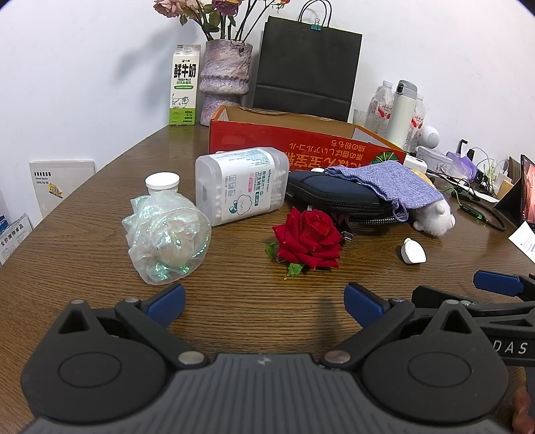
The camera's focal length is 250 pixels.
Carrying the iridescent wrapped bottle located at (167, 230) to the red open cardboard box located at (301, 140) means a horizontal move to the right in the frame.
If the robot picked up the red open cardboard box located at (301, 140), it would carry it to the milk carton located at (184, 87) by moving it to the left in the frame.
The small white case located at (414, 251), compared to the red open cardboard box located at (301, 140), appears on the right side in the image.
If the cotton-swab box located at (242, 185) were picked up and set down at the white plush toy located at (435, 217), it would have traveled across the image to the right.
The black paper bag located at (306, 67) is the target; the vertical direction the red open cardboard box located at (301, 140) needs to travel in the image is up.
